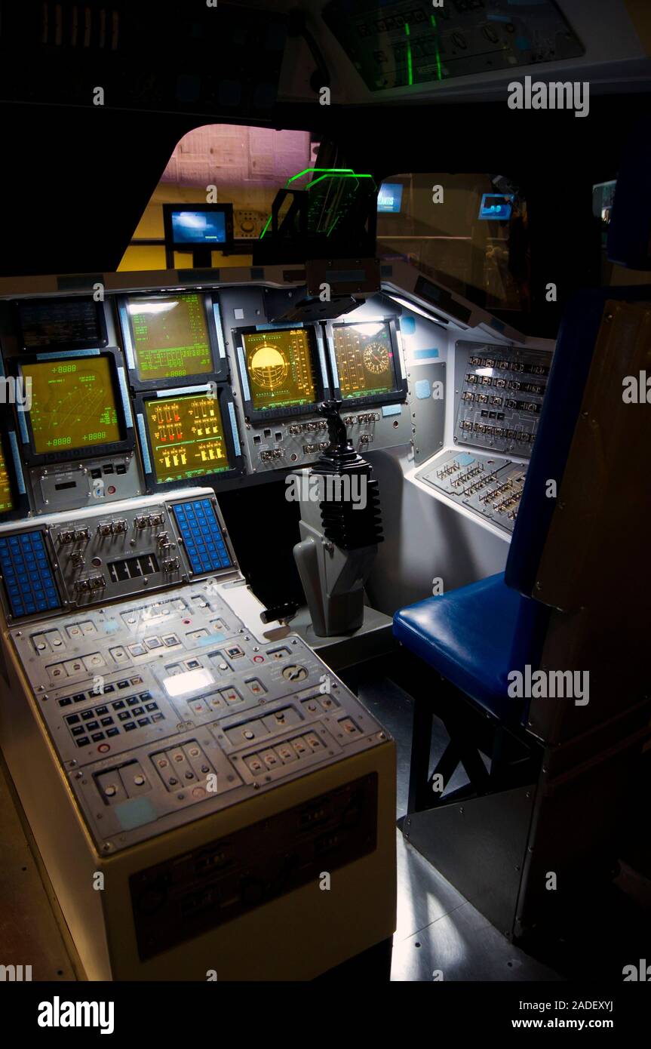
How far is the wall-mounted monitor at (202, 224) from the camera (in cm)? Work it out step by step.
Edge pixels: (163, 227), (233, 227)
True size ≈ 23.7 cm
Size in the image = 233 - 163 = 70 px
Focal length ≈ 700 px
Distance from the camera = focal length * true size / size in the image = 700 * 23.7 / 70 = 237.0 cm
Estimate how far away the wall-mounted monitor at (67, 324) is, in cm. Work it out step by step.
Edge pixels: (18, 329), (105, 322)
True size ≈ 30.3 cm
Size in the image = sqrt((105 - 18)^2 + (329 - 322)^2) = 87 px
Distance from the camera = focal length * true size / size in the image = 700 * 30.3 / 87 = 243.8 cm
